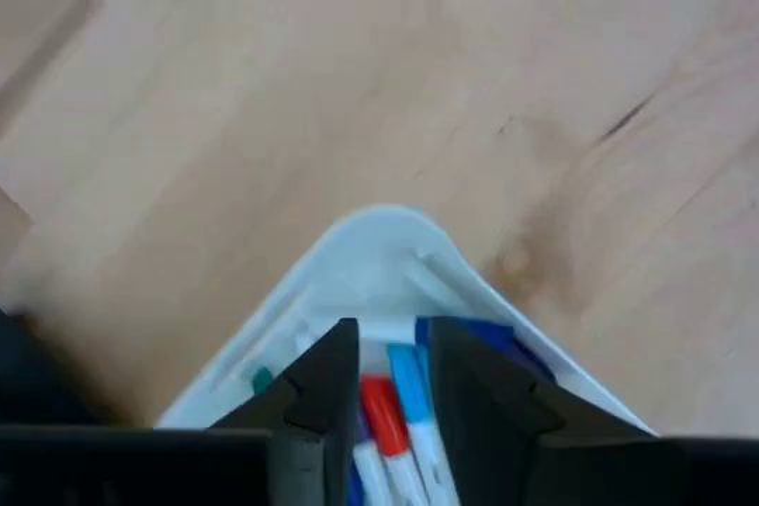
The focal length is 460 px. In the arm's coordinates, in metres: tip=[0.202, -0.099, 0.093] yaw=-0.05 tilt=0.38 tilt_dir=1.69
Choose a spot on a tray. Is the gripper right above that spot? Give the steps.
Tray: pixel (375, 239)
Spot straight below the gripper: (376, 304)
Gap right in the image ≈ 0.000 m
Gap up in the image ≈ 0.031 m
Image right, in the arm's axes = (cos(yaw), sin(yaw)) = (cos(-0.05), sin(-0.05)) = (0.999, -0.050)
Image up, in the arm's axes = (-sin(yaw), cos(yaw)) = (0.050, 0.999)
Move = gap right × image right + gap up × image up = 0.000 × (0.999, -0.050) + 0.031 × (0.050, 0.999) = (0.002, 0.031) m
Target = tip + move = (0.202, -0.099) + (0.002, 0.031) = (0.204, -0.068) m
Distance to move = √(0.002² + 0.031²) = 0.031 m
Lined up (within 0.02 m)? 0.031 ≥ 0.02, so no
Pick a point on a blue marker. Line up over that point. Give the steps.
Blue marker: pixel (409, 408)
Spot straight below the gripper: (376, 304)
Gap right in the image ≈ 0.015 m
Gap up in the image ≈ -0.046 m
Image right, in the arm's axes = (cos(yaw), sin(yaw)) = (cos(-0.05), sin(-0.05)) = (0.999, -0.050)
Image up, in the arm's axes = (-sin(yaw), cos(yaw)) = (0.050, 0.999)
Move = gap right × image right + gap up × image up = 0.015 × (0.999, -0.050) + (-0.046) × (0.050, 0.999) = (0.013, -0.047) m
Target = tip + move = (0.202, -0.099) + (0.013, -0.047) = (0.215, -0.146) m
Distance to move = √(0.013² + (-0.047)²) = 0.049 m
Lined up before the move (within 0.02 m)? 0.049 ≥ 0.02, so no
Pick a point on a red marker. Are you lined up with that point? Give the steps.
Red marker: pixel (378, 418)
Spot straight below the gripper: (376, 304)
Gap right in the image ≈ 0.001 m
Gap up in the image ≈ -0.051 m
Image right, in the arm's axes = (cos(yaw), sin(yaw)) = (cos(-0.05), sin(-0.05)) = (0.999, -0.050)
Image up, in the arm's axes = (-sin(yaw), cos(yaw)) = (0.050, 0.999)
Move = gap right × image right + gap up × image up = 0.001 × (0.999, -0.050) + (-0.051) × (0.050, 0.999) = (-0.002, -0.051) m
Target = tip + move = (0.202, -0.099) + (-0.002, -0.051) = (0.200, -0.150) m
Distance to move = √((-0.002)² + (-0.051)²) = 0.051 m
Lined up (within 0.02 m)? 0.051 ≥ 0.02, so no
